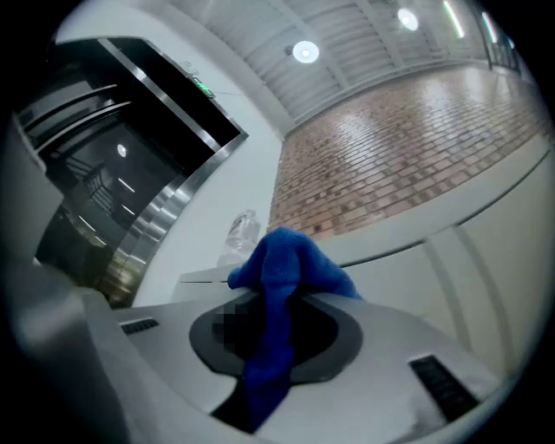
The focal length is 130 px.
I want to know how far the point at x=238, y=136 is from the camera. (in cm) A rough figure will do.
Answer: 107 centimetres.
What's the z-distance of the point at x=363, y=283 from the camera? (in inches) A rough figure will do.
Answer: 3 inches.
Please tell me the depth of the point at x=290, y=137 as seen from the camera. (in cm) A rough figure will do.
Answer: 239 centimetres.
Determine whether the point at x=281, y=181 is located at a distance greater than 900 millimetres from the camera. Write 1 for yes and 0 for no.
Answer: 1
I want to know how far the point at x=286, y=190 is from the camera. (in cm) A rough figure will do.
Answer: 115 centimetres.
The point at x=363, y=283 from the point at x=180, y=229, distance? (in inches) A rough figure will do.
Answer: 24 inches.
